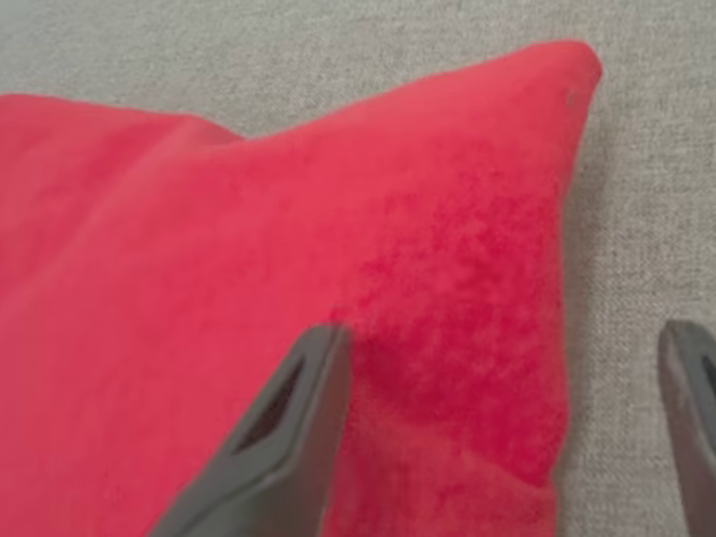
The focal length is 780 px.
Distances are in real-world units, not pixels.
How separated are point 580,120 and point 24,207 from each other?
4.60 inches

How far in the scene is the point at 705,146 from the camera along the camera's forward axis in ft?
0.464

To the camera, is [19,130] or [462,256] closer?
[462,256]

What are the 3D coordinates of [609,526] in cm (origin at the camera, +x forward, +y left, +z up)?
(11.6, -3.9, -4.0)

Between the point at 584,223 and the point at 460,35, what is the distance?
7.3cm

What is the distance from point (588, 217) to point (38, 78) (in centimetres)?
21.3

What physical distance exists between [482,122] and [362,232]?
2.7cm

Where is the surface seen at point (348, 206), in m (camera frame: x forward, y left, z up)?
(0.132, 0.001, 0.010)

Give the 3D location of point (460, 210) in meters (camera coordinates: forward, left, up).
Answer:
(0.123, -0.016, 0.009)

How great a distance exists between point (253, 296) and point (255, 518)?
0.195ft

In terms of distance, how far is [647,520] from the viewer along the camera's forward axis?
113 millimetres

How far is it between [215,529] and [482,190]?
0.068 metres

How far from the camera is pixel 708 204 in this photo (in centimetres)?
13.4

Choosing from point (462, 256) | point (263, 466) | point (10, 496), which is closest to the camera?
point (263, 466)

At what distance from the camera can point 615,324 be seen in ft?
0.430

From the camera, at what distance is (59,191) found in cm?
17.6

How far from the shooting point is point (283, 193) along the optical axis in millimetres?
141

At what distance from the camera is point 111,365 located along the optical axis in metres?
0.145

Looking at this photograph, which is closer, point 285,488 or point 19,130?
point 285,488

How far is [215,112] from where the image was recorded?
0.738ft

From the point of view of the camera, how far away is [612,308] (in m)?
0.133

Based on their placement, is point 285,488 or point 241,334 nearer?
point 285,488

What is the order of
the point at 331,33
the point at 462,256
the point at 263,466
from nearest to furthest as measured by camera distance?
1. the point at 263,466
2. the point at 462,256
3. the point at 331,33
